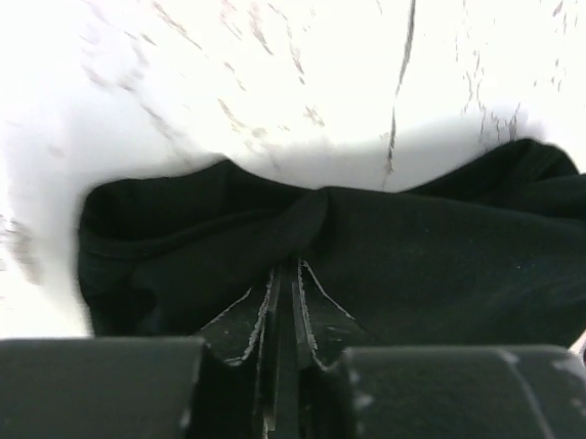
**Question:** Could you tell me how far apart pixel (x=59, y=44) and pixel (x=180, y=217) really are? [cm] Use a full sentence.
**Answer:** distance from pixel (x=59, y=44) to pixel (x=180, y=217) is roughly 5.7 centimetres

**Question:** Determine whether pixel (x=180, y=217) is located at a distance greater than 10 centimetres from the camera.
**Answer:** yep

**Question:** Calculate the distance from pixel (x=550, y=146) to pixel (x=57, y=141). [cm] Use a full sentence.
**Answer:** A string stretched from pixel (x=550, y=146) to pixel (x=57, y=141) would measure 21.1 centimetres.

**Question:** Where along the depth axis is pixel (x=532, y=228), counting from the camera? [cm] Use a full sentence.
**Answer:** The z-distance from the camera to pixel (x=532, y=228) is 17.0 centimetres.

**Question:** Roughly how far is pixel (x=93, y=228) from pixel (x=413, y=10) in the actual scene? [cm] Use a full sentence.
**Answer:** Measured point to point, pixel (x=93, y=228) and pixel (x=413, y=10) are 12.6 centimetres apart.

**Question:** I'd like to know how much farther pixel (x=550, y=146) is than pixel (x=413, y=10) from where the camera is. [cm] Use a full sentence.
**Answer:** Taking pixel (x=413, y=10) as the reference, pixel (x=550, y=146) is farther away by 6.0 centimetres.

